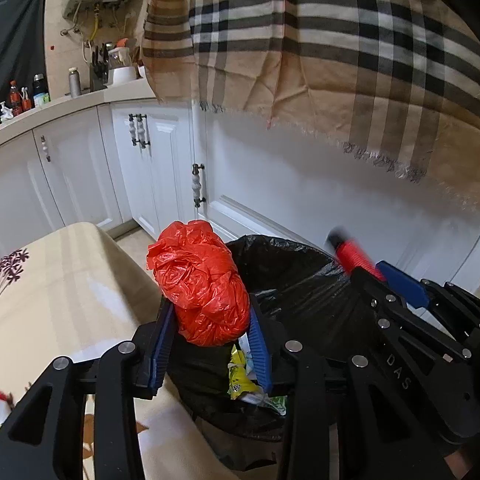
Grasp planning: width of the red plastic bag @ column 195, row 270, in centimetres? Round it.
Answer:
4 cm
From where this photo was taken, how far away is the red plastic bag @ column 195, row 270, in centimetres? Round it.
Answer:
11 cm
